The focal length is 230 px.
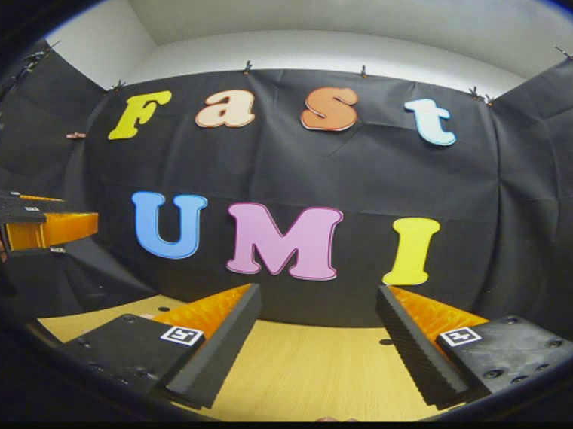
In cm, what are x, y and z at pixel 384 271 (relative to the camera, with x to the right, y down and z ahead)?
(30.9, 21.0, 66.2)

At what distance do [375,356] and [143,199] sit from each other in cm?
104.8

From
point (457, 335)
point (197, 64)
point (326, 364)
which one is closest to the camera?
point (457, 335)

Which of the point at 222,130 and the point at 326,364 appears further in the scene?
the point at 222,130

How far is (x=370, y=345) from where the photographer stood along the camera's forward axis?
58.7cm

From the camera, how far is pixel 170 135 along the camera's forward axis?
2.530 feet

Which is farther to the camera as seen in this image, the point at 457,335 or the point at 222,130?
the point at 222,130

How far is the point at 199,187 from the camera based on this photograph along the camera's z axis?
0.756m

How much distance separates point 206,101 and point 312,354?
1.087m

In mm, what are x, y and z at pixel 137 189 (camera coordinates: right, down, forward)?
(-639, -114, 792)

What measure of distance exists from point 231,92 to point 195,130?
0.718 ft

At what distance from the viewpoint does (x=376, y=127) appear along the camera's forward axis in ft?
2.143

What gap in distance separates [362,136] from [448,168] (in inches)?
12.89

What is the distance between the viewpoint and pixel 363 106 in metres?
0.668

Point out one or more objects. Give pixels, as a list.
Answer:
- cloth wall [511, 207]

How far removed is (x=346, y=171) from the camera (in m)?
0.674

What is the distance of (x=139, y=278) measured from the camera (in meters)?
0.824

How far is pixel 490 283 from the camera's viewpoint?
533mm
